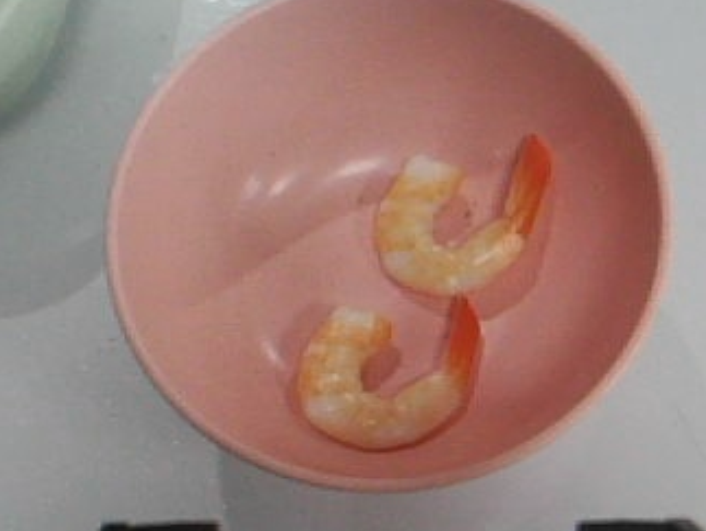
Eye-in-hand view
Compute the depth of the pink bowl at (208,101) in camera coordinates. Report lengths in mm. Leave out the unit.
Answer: 283
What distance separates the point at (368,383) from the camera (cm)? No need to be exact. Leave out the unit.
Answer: 29
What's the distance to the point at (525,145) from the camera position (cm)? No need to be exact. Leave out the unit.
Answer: 30
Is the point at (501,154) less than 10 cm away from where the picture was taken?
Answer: No.
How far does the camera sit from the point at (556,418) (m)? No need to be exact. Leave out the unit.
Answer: 0.24
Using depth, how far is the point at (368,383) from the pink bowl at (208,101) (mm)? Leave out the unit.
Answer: 85
